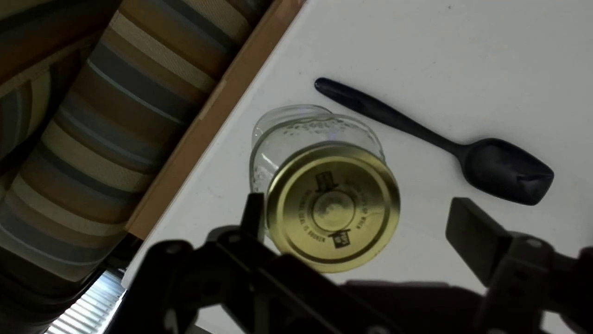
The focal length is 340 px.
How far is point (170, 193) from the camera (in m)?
0.367
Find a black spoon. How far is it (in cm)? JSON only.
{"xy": [477, 159], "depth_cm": 33.7}
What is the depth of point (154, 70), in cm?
34.6
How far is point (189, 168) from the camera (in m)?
0.361
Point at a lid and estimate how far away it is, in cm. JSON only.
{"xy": [333, 210], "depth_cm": 15.9}
